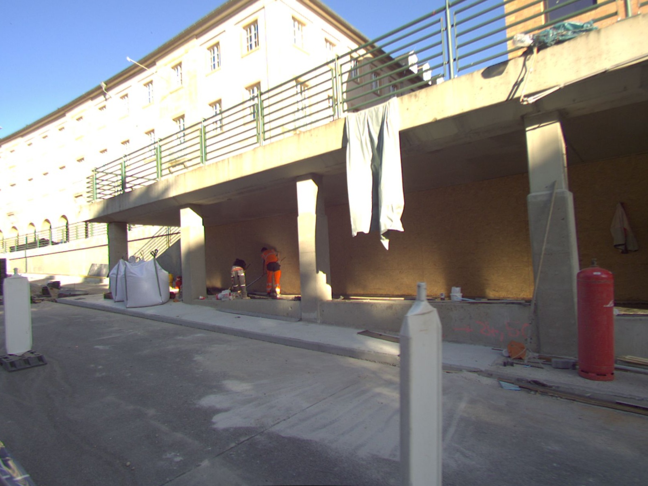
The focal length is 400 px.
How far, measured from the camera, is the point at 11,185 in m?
42.3

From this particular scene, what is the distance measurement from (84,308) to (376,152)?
9.68 m

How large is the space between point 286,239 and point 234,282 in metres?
2.24

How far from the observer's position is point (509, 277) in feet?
30.6

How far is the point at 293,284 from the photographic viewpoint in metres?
13.4

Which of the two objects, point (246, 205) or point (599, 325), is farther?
point (246, 205)

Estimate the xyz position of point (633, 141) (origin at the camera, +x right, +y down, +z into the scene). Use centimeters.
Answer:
(541, -172, 727)

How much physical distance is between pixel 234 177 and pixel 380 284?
17.0 ft

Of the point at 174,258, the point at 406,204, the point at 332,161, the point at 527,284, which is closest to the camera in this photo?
the point at 406,204

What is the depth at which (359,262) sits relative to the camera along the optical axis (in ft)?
38.9

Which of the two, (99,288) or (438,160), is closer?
(438,160)

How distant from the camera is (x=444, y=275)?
1026 centimetres

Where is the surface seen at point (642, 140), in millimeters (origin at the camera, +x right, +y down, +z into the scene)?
(5526, -1728, 7226)

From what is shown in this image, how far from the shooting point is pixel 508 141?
688cm

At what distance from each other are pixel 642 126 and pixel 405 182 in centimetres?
383

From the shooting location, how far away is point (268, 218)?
13.8 m

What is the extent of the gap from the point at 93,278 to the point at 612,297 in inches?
979

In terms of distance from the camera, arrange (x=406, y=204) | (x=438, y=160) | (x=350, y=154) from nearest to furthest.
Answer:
1. (x=406, y=204)
2. (x=350, y=154)
3. (x=438, y=160)

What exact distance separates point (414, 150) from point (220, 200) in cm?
504

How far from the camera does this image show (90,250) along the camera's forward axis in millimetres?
23862

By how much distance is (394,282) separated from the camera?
11.1 meters

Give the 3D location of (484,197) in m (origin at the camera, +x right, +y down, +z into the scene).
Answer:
(3.80, -1.05, 9.70)

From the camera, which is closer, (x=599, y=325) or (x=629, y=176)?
(x=599, y=325)
